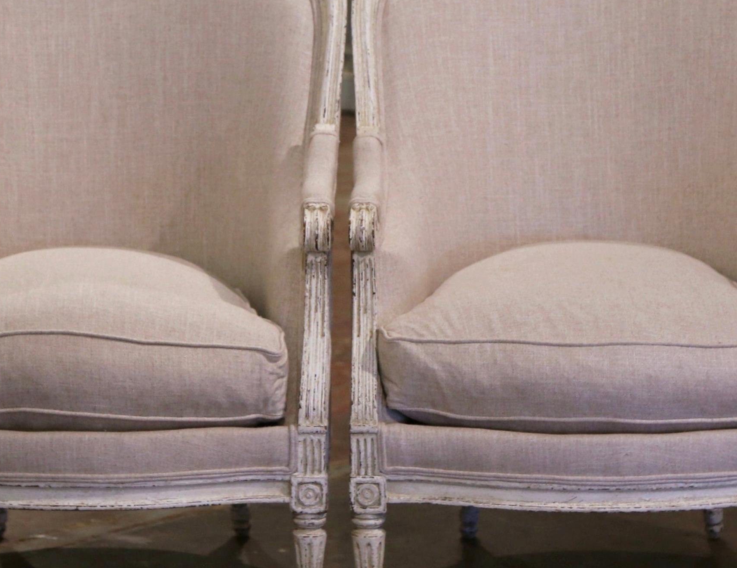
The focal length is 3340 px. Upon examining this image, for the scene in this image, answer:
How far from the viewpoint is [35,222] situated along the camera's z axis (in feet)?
16.9

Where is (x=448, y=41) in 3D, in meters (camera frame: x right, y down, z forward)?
(0.12, -0.37, 5.11)

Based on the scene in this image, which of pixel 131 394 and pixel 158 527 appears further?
pixel 158 527

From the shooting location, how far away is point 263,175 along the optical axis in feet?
16.3

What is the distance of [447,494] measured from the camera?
4.48 metres

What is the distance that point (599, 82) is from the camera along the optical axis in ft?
17.0

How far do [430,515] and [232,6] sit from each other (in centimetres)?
95

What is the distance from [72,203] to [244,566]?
62 cm

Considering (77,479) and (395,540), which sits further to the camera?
(395,540)

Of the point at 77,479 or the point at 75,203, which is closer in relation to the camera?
the point at 77,479

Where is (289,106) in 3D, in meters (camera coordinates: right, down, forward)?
(-0.12, -0.26, 4.95)

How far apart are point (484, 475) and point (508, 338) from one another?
0.61ft

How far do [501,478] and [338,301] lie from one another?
130 inches

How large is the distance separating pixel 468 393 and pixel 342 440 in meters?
1.71

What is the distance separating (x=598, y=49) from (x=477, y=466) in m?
0.97

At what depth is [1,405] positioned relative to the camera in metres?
4.39

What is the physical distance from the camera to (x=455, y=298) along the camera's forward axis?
15.1ft

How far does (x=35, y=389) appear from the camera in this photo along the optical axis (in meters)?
4.37

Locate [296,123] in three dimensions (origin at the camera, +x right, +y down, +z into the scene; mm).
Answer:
(-106, -236, 4927)

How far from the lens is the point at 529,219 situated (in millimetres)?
5209

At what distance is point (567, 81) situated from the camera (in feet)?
17.0
